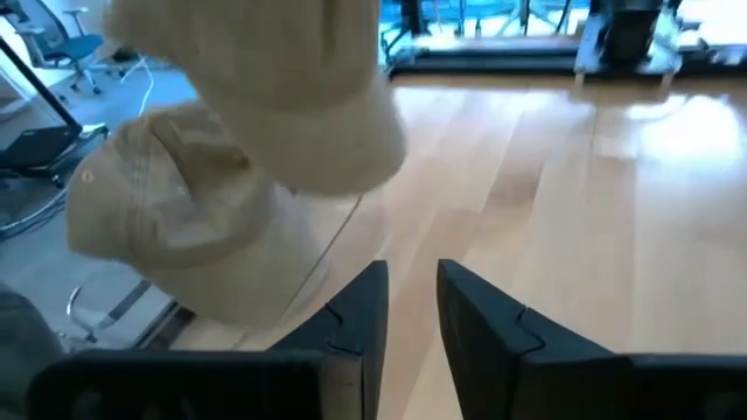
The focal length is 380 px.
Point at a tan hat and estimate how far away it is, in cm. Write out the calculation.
Pixel: (180, 211)
Opposite edges: (105, 143), (277, 321)
Apparent size = √((277 - 105)² + (321 - 143)²) = 248 px
Physical size ≈ 20.8 cm
Distance = focal length × physical size / apparent size = 380 × 20.8 / 248 = 31.9 cm
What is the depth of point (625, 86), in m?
0.529
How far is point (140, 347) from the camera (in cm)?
34.6
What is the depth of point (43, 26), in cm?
348.2
